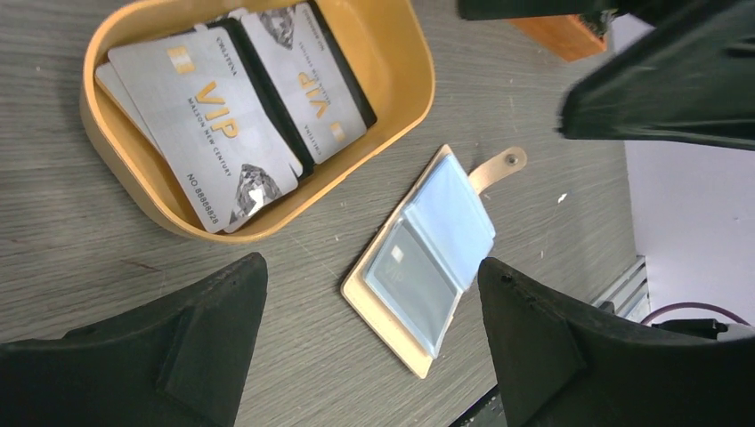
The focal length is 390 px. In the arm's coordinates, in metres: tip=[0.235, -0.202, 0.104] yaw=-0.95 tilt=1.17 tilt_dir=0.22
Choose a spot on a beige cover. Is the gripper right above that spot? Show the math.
Beige cover: pixel (509, 160)
Going straight down, the gripper lands at: (266, 263)
Gap right in the image ≈ 0.207 m
Gap up in the image ≈ 0.092 m
Image right, in the arm's axes = (cos(yaw), sin(yaw)) = (cos(-0.95), sin(-0.95)) = (0.582, -0.813)
Image up, in the arm's axes = (-sin(yaw), cos(yaw)) = (0.813, 0.582)
Move = gap right * image right + gap up * image up = 0.207 * (0.582, -0.813) + 0.092 * (0.813, 0.582) = (0.195, -0.115) m
Goal = tip + move = (0.235, -0.202) + (0.195, -0.115) = (0.430, -0.317) m
Length of the move = sqrt(0.195^2 + (-0.115)^2) = 0.226 m
Lined up (within 0.02 m)? 0.226 >= 0.02, so no
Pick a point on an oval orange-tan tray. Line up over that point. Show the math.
Oval orange-tan tray: pixel (384, 48)
Going straight down, the gripper lands at: (266, 263)
Gap right in the image ≈ 0.068 m
Gap up in the image ≈ 0.146 m
Image right, in the arm's axes = (cos(yaw), sin(yaw)) = (cos(-0.95), sin(-0.95)) = (0.582, -0.813)
Image up, in the arm's axes = (-sin(yaw), cos(yaw)) = (0.813, 0.582)
Move = gap right * image right + gap up * image up = 0.068 * (0.582, -0.813) + 0.146 * (0.813, 0.582) = (0.158, 0.030) m
Goal = tip + move = (0.235, -0.202) + (0.158, 0.030) = (0.393, -0.172) m
Length of the move = sqrt(0.158^2 + 0.030^2) = 0.161 m
Already lined up (within 0.02 m)? 0.161 >= 0.02, so no
